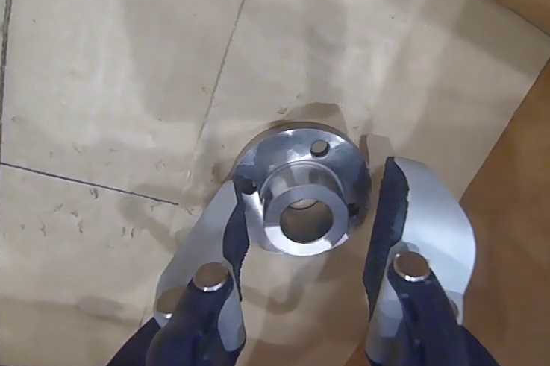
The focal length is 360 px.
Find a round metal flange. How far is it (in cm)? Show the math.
Pixel: (304, 183)
Edge pixels: (287, 123), (322, 252)
Apparent size = √((322 - 287)² + (252 - 123)²) = 134 px
True size ≈ 4.7 cm
Depth = focal length · true size / apparent size = 360 · 4.7 / 134 = 12.6 cm
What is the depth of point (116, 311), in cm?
15.6
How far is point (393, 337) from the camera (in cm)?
8.3
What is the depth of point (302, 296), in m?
0.173
